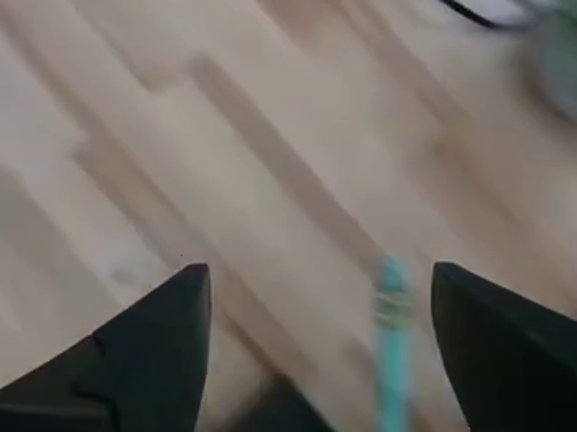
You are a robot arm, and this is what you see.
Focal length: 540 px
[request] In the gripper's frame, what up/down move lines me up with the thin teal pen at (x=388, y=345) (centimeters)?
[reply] 13.4 down
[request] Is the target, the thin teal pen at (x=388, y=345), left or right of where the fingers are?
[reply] right
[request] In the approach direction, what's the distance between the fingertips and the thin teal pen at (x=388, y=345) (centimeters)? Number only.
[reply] 16.0
